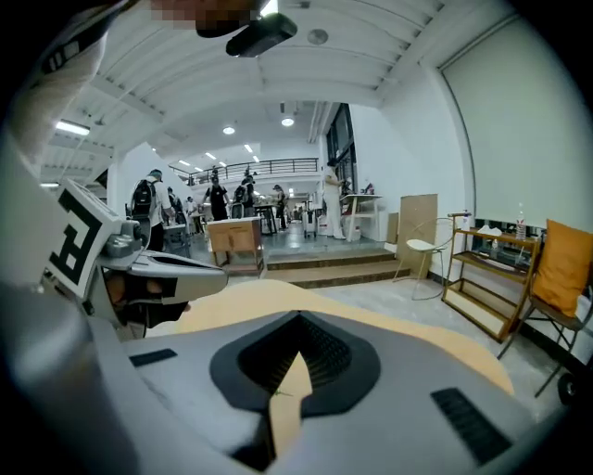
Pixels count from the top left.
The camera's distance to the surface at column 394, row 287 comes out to 1.27 meters.
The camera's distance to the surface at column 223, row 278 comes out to 0.15 meters.
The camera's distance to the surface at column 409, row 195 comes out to 1.54 meters.
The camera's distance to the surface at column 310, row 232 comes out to 2.89 meters.
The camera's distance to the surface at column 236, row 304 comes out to 0.48 meters.
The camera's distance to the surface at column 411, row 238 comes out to 1.52 meters.
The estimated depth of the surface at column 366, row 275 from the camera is 1.42 meters.
